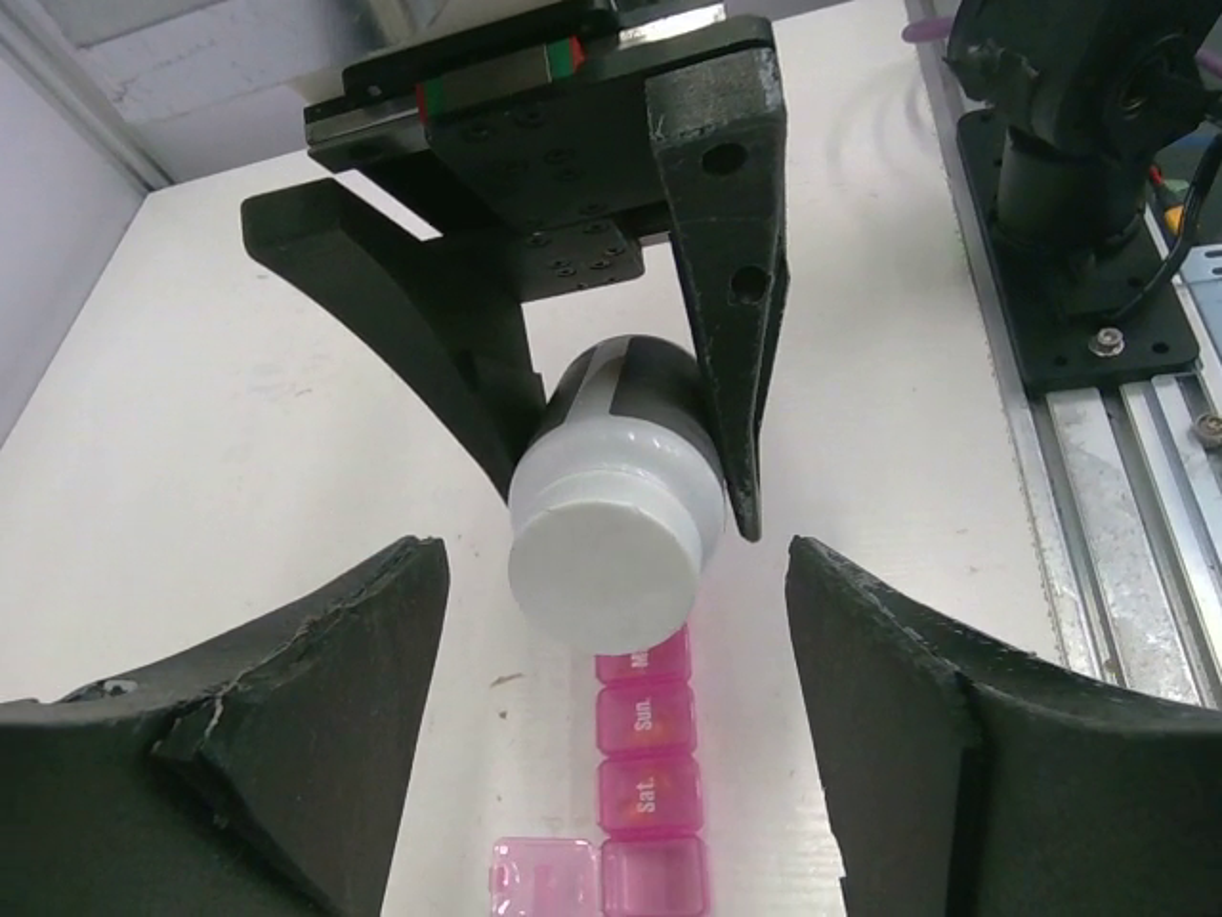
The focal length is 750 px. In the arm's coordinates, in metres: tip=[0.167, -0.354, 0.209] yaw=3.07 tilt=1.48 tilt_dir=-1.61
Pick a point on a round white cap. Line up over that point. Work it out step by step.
Round white cap: at (608, 553)
Going straight down, the gripper lands at: (612, 556)
Error right in the image ≈ -0.001 m
Error up in the image ≈ 0.001 m
Image right, in the arm's axes = (cos(yaw), sin(yaw)) = (cos(3.07), sin(3.07)) = (-0.997, 0.072)
Image up, in the arm's axes = (-sin(yaw), cos(yaw)) = (-0.072, -0.997)
Move = error right * image right + error up * image up = -0.001 * (-0.997, 0.072) + 0.001 * (-0.072, -0.997) = (0.001, -0.001) m
Goal = tip + move = (0.167, -0.354) + (0.001, -0.001) = (0.168, -0.355) m
Length of the move = sqrt(0.001^2 + (-0.001)^2) = 0.001 m
Lined up to begin with (within 0.02 m)? 0.001 < 0.02, so yes
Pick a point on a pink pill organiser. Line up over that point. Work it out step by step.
Pink pill organiser: at (652, 864)
Going straight down, the gripper lands at: (612, 556)
Error right in the image ≈ -0.040 m, ignoring height (the point only appears right of the landing spot because of the viewpoint)
Error up in the image ≈ -0.037 m
Image right, in the arm's axes = (cos(yaw), sin(yaw)) = (cos(3.07), sin(3.07)) = (-0.997, 0.072)
Image up, in the arm's axes = (-sin(yaw), cos(yaw)) = (-0.072, -0.997)
Move = error right * image right + error up * image up = -0.040 * (-0.997, 0.072) + (-0.037) * (-0.072, -0.997) = (0.043, 0.034) m
Goal = tip + move = (0.167, -0.354) + (0.043, 0.034) = (0.210, -0.320) m
Length of the move = sqrt(0.043^2 + 0.034^2) = 0.055 m
Lined up to begin with (within 0.02 m)? 0.055 >= 0.02, so no
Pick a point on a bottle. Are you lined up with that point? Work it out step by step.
Bottle: at (617, 491)
Going straight down, the gripper lands at: (612, 556)
Error right in the image ≈ 0.003 m
Error up in the image ≈ 0.010 m
Image right, in the arm's axes = (cos(yaw), sin(yaw)) = (cos(3.07), sin(3.07)) = (-0.997, 0.072)
Image up, in the arm's axes = (-sin(yaw), cos(yaw)) = (-0.072, -0.997)
Move = error right * image right + error up * image up = 0.003 * (-0.997, 0.072) + 0.010 * (-0.072, -0.997) = (-0.004, -0.010) m
Goal = tip + move = (0.167, -0.354) + (-0.004, -0.010) = (0.163, -0.364) m
Length of the move = sqrt((-0.004)^2 + (-0.010)^2) = 0.011 m
Lined up (within 0.02 m)? 0.011 < 0.02, so yes
